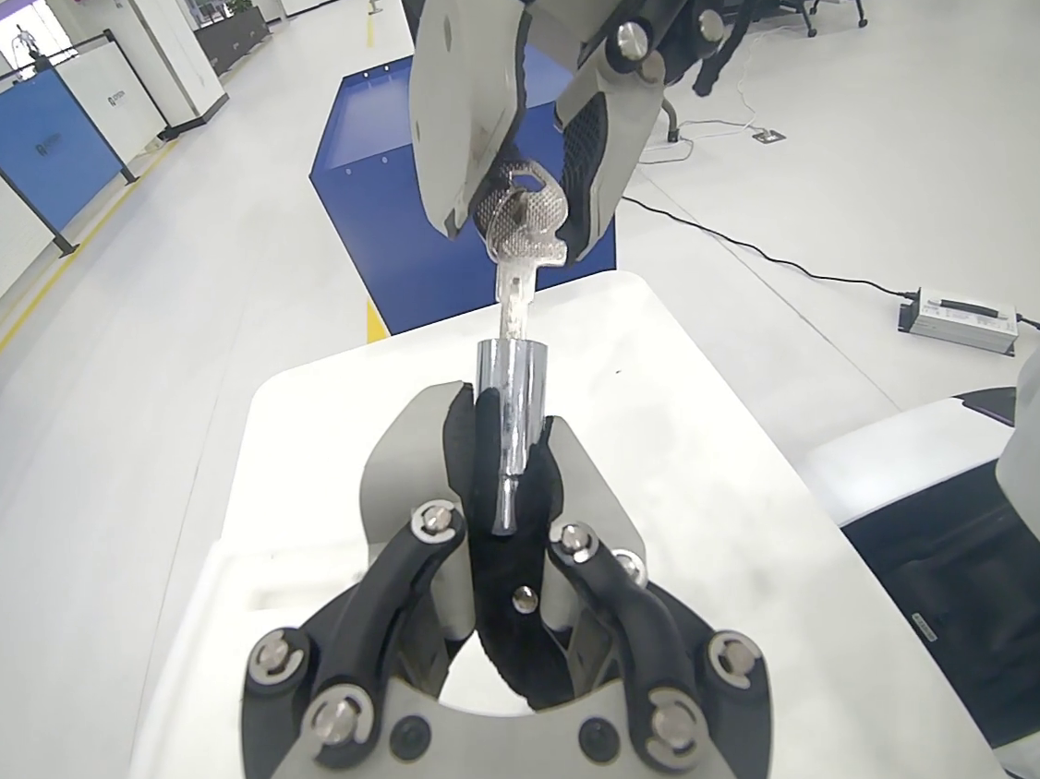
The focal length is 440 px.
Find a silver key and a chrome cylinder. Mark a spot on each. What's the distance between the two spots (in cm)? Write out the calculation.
Silver key: pixel (521, 218), depth ≈ 11.4 cm
Chrome cylinder: pixel (513, 367), depth ≈ 11.2 cm
Gap across the image ≈ 3.9 cm
Depth gap = 11.4 − 11.2 = 0.2 cm
Straight-line distance = √(gap across the image² + depth gap²) = √(3.9² + 0.2²) = 3.9 cm
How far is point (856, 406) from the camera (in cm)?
113.4
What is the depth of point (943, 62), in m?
2.323
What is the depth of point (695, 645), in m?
0.075
